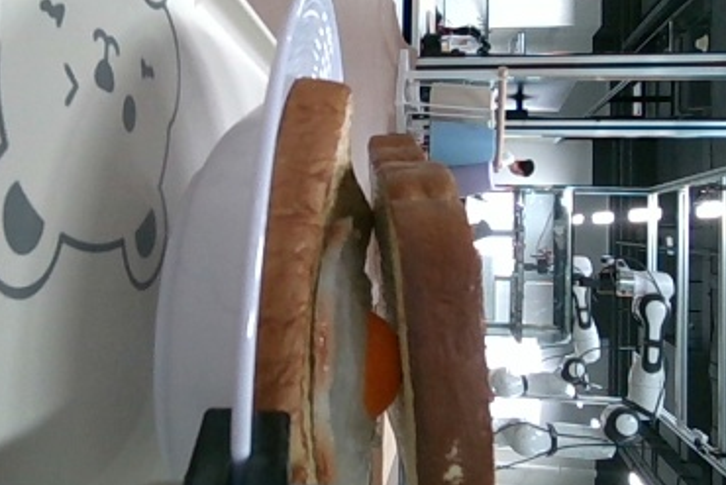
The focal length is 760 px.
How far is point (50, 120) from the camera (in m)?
0.18
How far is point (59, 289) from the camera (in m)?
0.18
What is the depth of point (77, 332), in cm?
19.3
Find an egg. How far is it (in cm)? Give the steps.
Location: (379, 364)
Edge pixels: (382, 317), (382, 415)
Size in the image = 415 - 317 = 98 px
Physical size ~ 2.5 cm
Distance from the camera = focal length * physical size / size in the image = 760 * 2.5 / 98 = 19.4 cm
